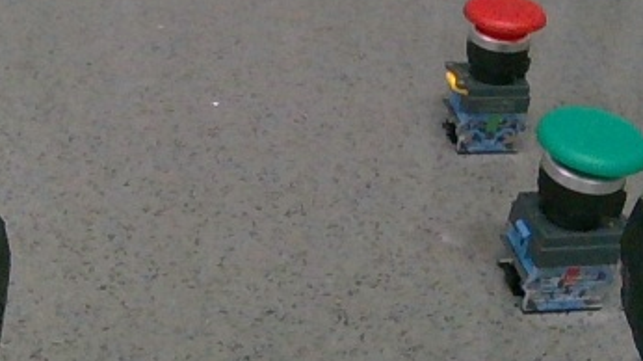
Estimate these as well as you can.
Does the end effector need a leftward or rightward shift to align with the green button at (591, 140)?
Right.
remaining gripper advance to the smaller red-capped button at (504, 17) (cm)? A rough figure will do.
23 centimetres.
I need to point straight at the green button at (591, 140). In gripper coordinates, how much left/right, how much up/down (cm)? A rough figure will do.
12 centimetres right, then 8 centimetres down.
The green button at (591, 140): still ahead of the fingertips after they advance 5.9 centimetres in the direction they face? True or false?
True.
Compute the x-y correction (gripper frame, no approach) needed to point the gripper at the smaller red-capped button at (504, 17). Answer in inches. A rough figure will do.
5 inches right, then 3 inches down.
